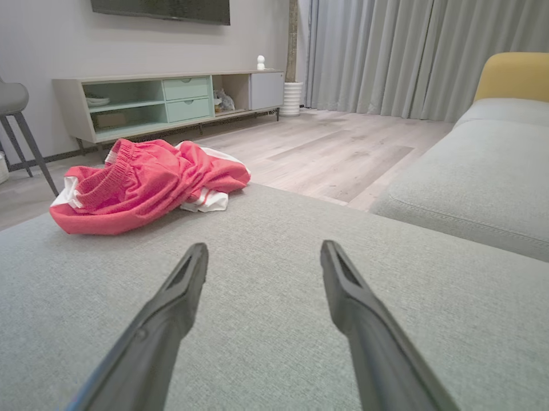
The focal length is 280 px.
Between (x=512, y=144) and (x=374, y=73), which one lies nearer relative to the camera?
(x=512, y=144)

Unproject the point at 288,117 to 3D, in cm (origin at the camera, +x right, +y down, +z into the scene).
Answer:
(16.2, -103.8, 342.9)

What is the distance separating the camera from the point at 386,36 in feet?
10.858

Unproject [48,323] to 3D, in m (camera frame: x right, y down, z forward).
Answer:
(-0.196, 0.102, 0.222)

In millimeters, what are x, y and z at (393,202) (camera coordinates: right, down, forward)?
(232, -5, 562)

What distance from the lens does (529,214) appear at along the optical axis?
1.525 feet

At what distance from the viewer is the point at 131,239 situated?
12.91 inches

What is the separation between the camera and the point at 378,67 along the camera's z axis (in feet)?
11.329

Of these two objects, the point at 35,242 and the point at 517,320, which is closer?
the point at 517,320

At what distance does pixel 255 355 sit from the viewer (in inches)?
7.53

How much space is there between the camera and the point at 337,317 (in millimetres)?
85

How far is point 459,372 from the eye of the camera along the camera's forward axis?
17.8 centimetres

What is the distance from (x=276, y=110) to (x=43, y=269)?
3154 mm

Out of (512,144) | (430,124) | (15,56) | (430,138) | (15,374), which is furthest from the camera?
(430,124)

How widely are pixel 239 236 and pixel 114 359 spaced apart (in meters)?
0.274

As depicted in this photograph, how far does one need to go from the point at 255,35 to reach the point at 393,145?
1876mm

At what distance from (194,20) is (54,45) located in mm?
1090

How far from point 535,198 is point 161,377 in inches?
25.70

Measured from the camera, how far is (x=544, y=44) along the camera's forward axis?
2.598 metres

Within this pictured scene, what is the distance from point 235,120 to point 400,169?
2005mm

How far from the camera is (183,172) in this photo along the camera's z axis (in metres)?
0.379

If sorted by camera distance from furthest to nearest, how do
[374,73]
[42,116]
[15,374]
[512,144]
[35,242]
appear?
[374,73]
[42,116]
[512,144]
[35,242]
[15,374]

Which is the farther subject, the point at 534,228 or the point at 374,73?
the point at 374,73
